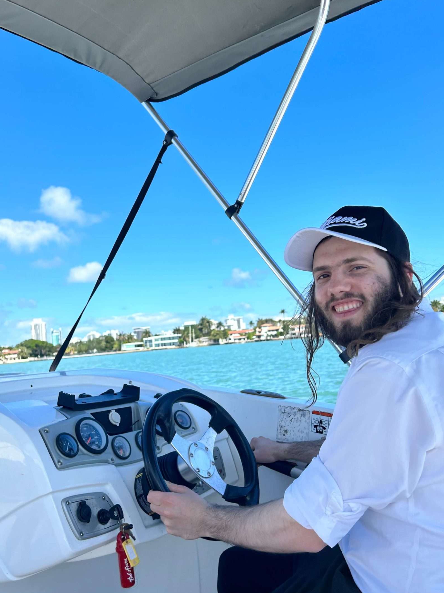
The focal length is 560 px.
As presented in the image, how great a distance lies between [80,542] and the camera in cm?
138

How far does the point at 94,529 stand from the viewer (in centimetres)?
143

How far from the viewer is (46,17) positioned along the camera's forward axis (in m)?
2.03

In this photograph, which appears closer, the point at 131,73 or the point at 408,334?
the point at 408,334

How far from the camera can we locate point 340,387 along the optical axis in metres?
1.13

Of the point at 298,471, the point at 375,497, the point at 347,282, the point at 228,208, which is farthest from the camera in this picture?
the point at 228,208

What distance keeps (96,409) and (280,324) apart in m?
1.68

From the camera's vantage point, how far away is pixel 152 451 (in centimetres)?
144

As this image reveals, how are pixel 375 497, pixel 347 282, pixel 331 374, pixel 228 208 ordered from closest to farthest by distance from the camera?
pixel 375 497 < pixel 347 282 < pixel 228 208 < pixel 331 374

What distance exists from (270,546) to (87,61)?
79.5 inches

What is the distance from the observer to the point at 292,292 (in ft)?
7.14

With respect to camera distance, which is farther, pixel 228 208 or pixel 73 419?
pixel 228 208

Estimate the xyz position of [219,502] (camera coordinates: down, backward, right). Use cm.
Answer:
(78, -214, -1)

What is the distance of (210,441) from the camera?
1.65 meters

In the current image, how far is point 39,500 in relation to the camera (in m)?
1.36

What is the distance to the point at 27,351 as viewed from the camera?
215 inches

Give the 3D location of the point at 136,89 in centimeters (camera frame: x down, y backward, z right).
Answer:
(-94, -253, -39)

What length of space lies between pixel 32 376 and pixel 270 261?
41.2 inches

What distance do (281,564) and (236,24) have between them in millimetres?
1850

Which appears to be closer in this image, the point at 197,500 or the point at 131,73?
the point at 197,500

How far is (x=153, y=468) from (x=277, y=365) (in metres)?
13.8

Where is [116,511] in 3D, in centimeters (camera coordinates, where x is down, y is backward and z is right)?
(57, -148, -28)

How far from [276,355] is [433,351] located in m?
20.8
